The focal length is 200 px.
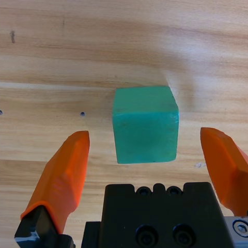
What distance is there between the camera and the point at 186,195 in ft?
0.240

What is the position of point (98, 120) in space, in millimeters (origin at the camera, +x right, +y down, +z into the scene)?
(-21, -3, 170)

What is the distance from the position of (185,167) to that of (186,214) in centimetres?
13.6

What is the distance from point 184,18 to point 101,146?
120 mm

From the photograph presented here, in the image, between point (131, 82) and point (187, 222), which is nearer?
point (187, 222)

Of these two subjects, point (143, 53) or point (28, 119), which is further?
point (28, 119)

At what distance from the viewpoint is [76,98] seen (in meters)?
0.160

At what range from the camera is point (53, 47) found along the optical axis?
5.52 inches

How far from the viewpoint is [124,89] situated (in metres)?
0.152

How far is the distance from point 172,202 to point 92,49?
11.2 centimetres

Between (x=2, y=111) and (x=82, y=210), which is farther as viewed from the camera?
(x=82, y=210)

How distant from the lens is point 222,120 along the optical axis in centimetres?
16.6

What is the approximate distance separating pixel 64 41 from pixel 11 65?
4.4 centimetres

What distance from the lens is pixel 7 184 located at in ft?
0.706

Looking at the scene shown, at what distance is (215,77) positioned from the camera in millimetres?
147

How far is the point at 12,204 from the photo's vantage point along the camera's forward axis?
0.233 metres

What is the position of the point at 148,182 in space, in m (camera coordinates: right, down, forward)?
(0.025, 0.060, 0.208)
